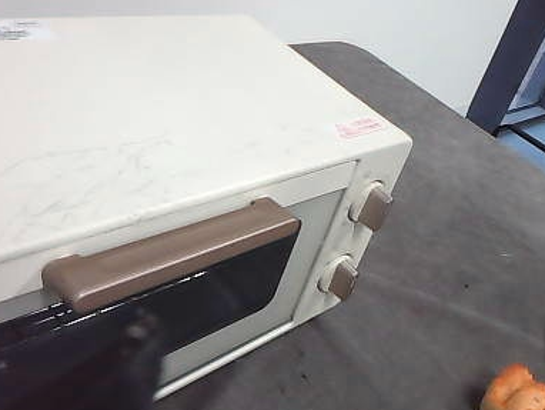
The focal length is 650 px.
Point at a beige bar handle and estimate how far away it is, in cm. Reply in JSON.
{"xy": [94, 280], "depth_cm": 28.4}
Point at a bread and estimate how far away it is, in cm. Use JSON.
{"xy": [520, 409], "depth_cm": 53.3}
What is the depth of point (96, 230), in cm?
29.6
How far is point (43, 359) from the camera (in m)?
0.326
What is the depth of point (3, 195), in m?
0.291
